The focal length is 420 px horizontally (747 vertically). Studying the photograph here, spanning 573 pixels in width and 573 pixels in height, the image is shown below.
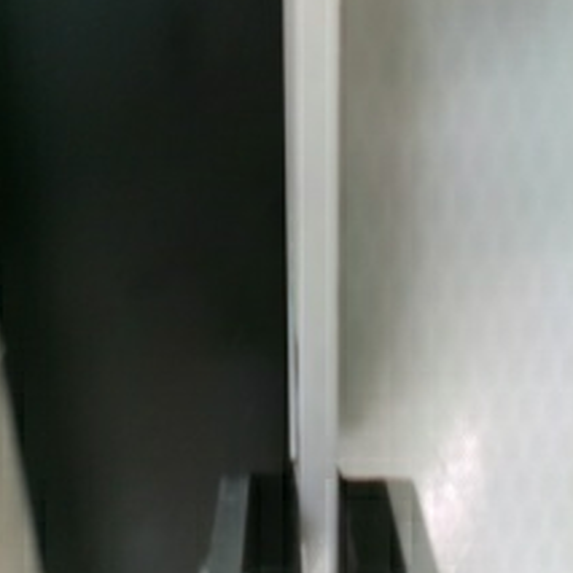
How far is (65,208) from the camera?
12.1 centimetres

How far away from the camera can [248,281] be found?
4.95 inches

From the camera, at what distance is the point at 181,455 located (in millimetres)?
133

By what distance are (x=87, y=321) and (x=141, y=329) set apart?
1.6 cm

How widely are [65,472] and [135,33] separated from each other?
78 millimetres

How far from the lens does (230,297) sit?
0.13m

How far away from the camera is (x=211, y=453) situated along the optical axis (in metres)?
0.13

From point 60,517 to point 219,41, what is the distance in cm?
9.7

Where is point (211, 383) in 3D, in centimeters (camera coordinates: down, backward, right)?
(1.7, -13.0, -2.3)

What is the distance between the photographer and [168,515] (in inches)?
5.35

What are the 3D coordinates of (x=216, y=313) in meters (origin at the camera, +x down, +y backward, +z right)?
(0.005, -0.127, -0.021)

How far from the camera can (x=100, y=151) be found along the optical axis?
0.12 m

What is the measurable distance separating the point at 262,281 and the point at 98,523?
68 mm

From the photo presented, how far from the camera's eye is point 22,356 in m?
0.13

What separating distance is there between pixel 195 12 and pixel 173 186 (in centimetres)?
2.7

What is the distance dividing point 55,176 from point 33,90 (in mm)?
14

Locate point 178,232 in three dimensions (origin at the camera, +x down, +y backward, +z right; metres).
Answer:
(-0.009, -0.123, -0.031)

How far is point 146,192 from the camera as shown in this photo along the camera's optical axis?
0.12 metres
